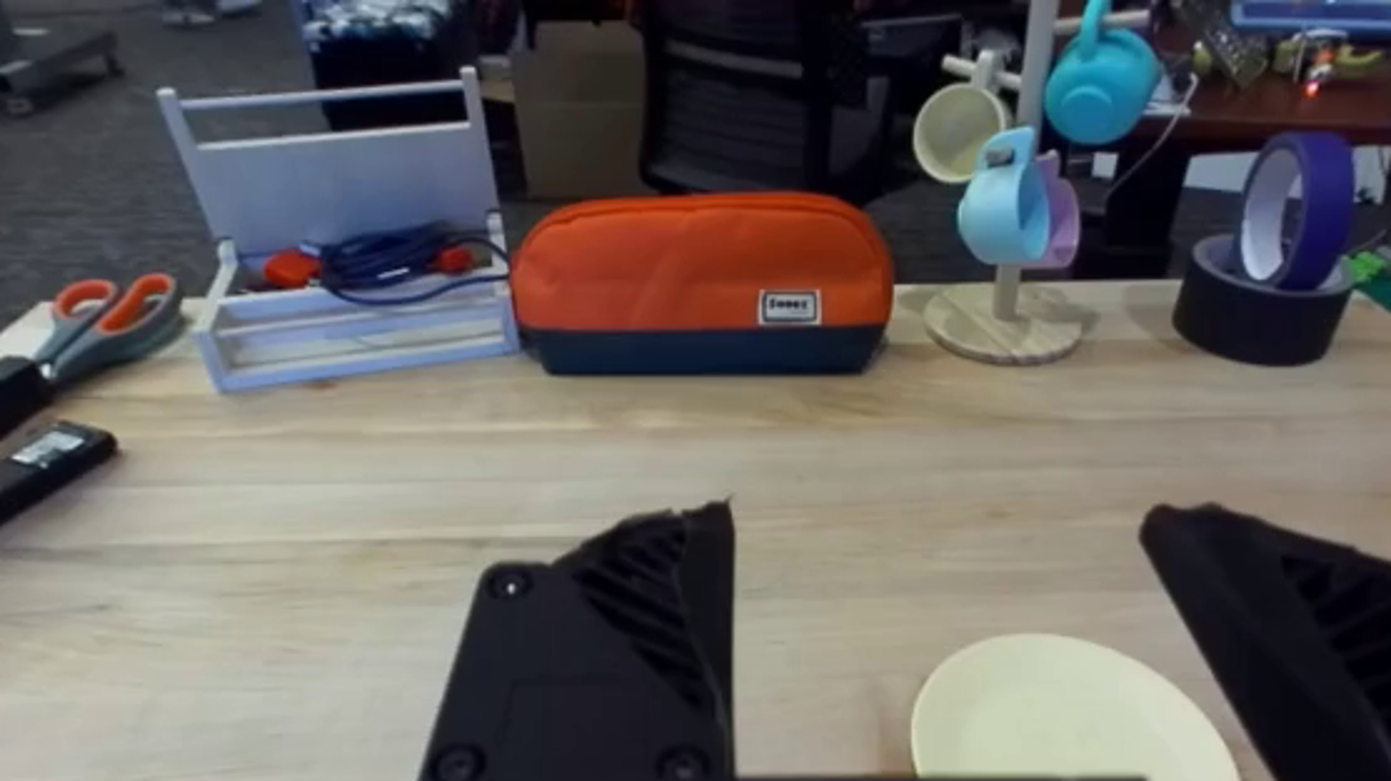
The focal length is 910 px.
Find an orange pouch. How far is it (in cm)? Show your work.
Position in the image: (722, 283)
Edges: (513, 283), (890, 283)
Span in pixels = 890 - 513 = 377 px
Real span ≈ 23.1 cm
Distance from the camera = focal length · real span / span in pixels = 910 · 23.1 / 377 = 55.8 cm
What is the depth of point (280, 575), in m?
0.428
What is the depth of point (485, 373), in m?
0.574
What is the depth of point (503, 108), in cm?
314.1
